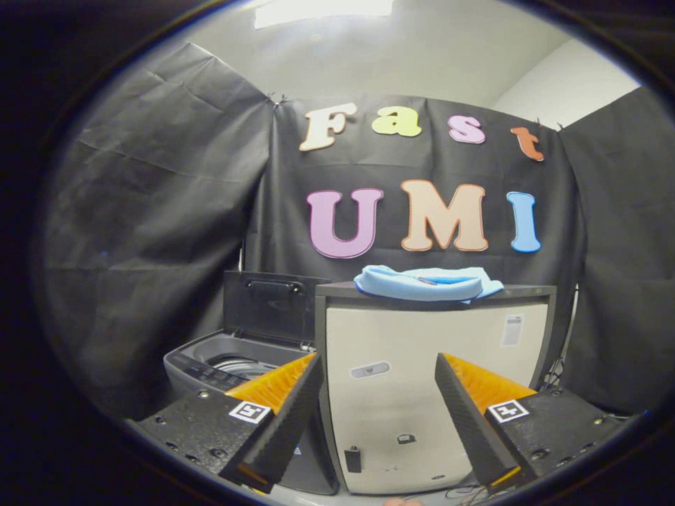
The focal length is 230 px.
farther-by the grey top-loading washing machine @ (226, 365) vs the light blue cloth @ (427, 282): 29.1 cm
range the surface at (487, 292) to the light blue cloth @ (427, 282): 9.1 cm
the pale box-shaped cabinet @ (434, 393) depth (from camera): 26.9 cm
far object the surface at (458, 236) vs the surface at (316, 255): the surface at (316, 255)
